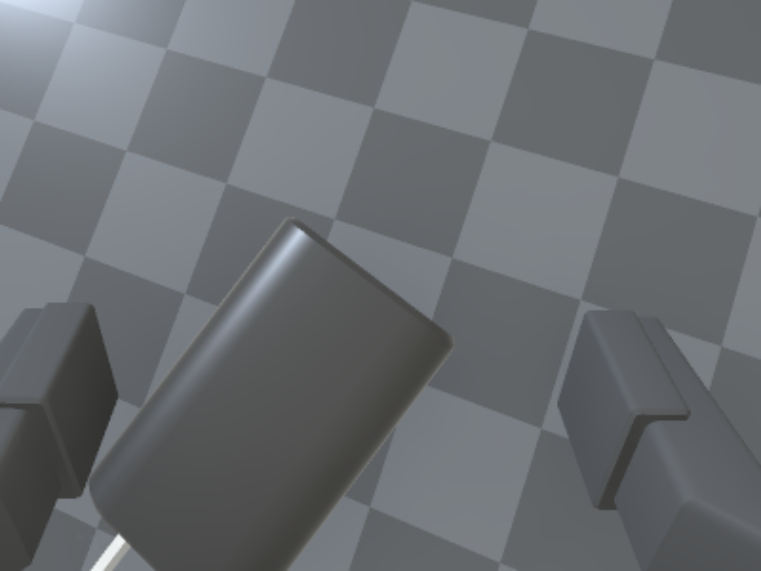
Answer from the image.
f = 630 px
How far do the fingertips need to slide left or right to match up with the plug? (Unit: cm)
1.0 left
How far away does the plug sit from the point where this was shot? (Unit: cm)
8.2
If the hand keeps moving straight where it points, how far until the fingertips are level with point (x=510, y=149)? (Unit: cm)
3.1
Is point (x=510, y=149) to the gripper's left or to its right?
right
